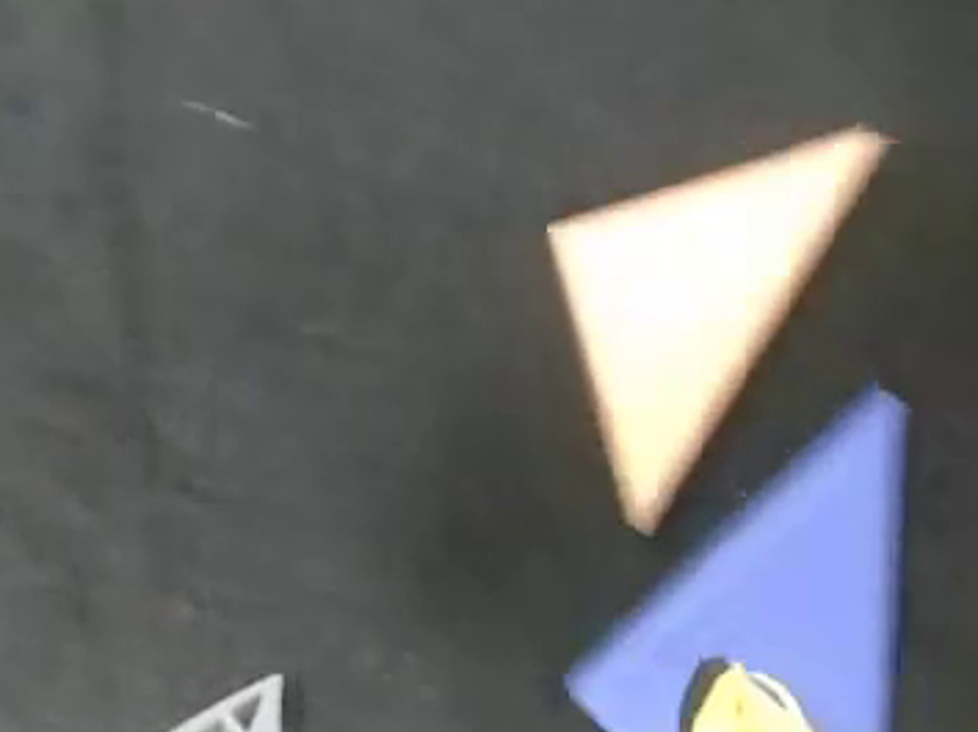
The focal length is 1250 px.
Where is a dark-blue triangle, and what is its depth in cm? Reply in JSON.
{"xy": [780, 584], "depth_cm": 13.9}
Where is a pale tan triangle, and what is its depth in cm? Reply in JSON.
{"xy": [697, 294], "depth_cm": 13.6}
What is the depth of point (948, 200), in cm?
13.3
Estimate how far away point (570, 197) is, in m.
0.14
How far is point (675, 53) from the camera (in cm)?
13.4
